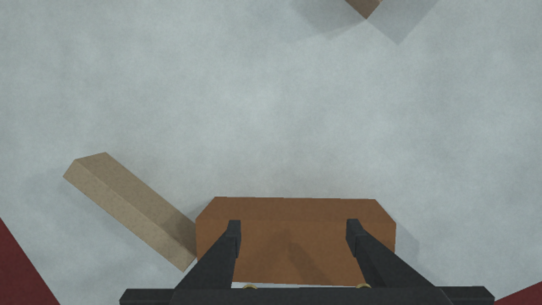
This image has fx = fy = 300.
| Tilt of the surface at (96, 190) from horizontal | 0° |
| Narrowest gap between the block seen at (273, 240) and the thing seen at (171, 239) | 5 mm |
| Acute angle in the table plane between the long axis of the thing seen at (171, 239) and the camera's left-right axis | 39° |
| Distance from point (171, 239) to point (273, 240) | 73 mm |
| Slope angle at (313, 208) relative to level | 90° |
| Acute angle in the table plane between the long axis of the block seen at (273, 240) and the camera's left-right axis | 0° |
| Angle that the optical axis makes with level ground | 80° |
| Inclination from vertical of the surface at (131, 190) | 0° |
